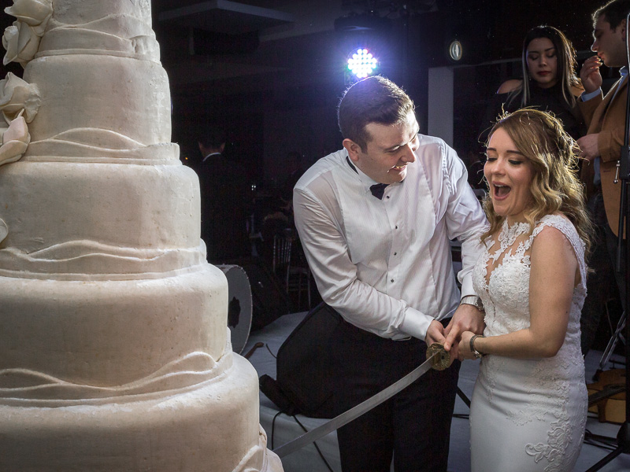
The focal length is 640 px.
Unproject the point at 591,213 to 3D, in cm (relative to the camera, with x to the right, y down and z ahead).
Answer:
(155, -13, 359)

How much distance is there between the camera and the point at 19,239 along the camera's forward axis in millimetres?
1579

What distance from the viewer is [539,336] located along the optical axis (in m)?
2.07

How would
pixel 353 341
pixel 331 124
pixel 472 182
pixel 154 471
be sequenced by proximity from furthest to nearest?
1. pixel 331 124
2. pixel 472 182
3. pixel 353 341
4. pixel 154 471

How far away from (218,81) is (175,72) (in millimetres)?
1617

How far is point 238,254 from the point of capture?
238 inches

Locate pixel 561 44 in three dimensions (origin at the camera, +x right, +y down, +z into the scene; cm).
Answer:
(152, -118, 393)

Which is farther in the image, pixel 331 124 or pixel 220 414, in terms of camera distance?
pixel 331 124

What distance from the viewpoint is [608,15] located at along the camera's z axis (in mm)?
3600

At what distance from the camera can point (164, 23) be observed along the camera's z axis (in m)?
10.1

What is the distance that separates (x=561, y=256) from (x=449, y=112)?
737 cm

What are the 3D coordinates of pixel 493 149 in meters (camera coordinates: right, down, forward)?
(0.63, -0.31, 2.27)

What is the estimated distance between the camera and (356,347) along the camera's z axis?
8.71 ft

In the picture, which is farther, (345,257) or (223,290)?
(345,257)

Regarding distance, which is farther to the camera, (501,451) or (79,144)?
(501,451)

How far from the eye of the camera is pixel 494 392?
7.47 feet

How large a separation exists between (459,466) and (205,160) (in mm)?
3406

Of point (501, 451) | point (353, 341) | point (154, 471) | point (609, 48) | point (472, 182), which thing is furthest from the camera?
point (472, 182)

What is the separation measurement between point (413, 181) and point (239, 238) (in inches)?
141

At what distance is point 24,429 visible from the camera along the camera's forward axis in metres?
1.44

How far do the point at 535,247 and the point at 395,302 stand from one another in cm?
60

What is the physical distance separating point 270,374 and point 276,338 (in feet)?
3.50

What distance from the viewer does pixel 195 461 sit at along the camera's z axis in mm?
1563
